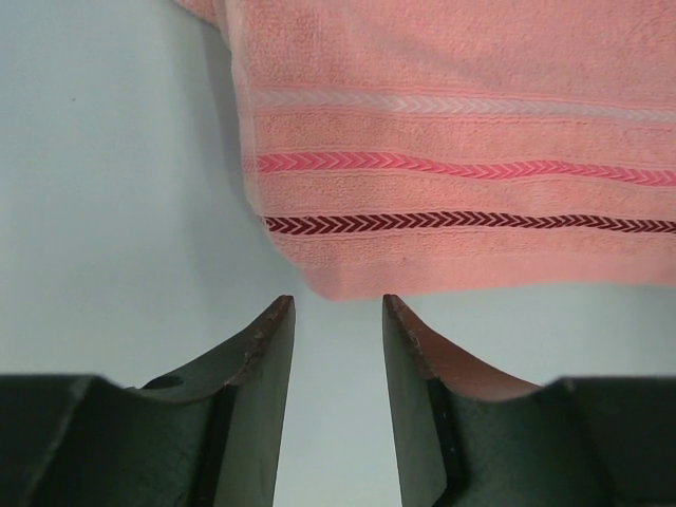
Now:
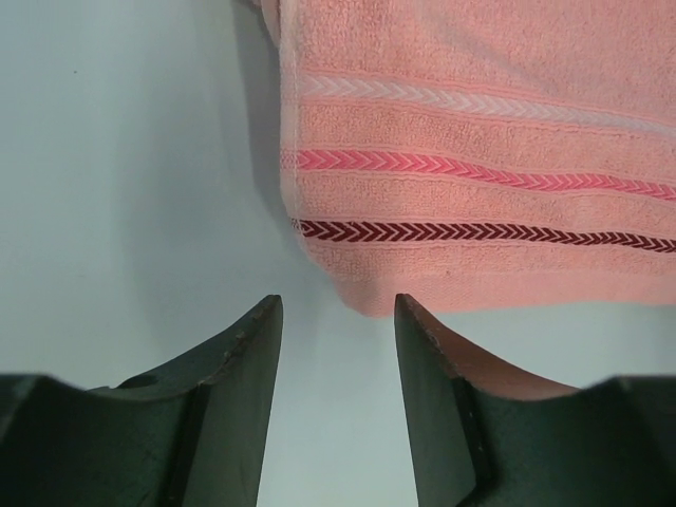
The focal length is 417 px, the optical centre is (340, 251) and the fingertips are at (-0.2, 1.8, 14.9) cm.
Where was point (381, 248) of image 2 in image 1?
[336, 239]
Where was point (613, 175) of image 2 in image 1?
[565, 161]
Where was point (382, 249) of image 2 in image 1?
[338, 240]
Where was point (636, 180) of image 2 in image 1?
[589, 164]
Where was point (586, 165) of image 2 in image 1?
[534, 153]
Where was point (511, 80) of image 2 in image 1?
[447, 79]
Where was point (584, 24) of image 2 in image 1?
[536, 14]
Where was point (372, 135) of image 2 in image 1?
[323, 138]
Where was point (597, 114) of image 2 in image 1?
[541, 103]
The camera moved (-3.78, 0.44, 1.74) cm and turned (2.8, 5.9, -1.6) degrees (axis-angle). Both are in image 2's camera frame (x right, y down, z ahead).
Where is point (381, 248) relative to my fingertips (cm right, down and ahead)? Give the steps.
Match in image 1: (336, 239)
Lens distortion: small
With the camera's turn undone = (336, 239) rotated by (-2.8, -5.9, 1.6) degrees = (293, 259)
Parallax in x = 293 - 381 = -88 px
Pixels from centre = 293 - 340 = -47 px
Depth = (focal length × move right - pixels from centre × move ahead) / parallax = (417 × (-3.78) - (-47) × 1.74) / (-88) = (-1576.26 - (-81.78)) / (-88) = -1494.48 / (-88) = 17.0 cm
Right of the camera = (x - centre x) × depth / focal length = (381 - 340) × 17.0 / 417 = 1.7 cm
Down from the camera = (y - centre y) × depth / focal length = (248 - 251) × 17.0 / 417 = -0.1 cm
Offset = (right, down, depth) - fingertips = (1.7, -0.1, 17.0) - (-0.2, 1.8, 14.9) = (1.9, -1.9, 2.1) cm
Is that point where the fingertips would close? no
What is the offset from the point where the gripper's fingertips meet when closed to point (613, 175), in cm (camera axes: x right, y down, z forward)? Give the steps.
Match in image 1: (565, 161)
Lens distortion: small
With the camera's turn undone = (565, 161) rotated by (-2.8, -5.9, 1.6) degrees = (513, 191)
Parallax in x = 513 - 613 = -100 px
Pixels from centre = 513 - 340 = 173 px
Depth = (focal length × move right - pixels from centre × move ahead) / parallax = (417 × (-3.78) - 173 × 1.74) / (-100) = (-1576.26 - 301.02) / (-100) = -1877.28 / (-100) = 18.8 cm
Right of the camera ≈ 12.5 cm
Down from the camera ≈ -3.5 cm
Offset = (right, down, depth) - fingertips = (12.5, -3.5, 18.8) - (-0.2, 1.8, 14.9) = (12.7, -5.3, 3.9) cm
Is that point where the fingertips would close? no
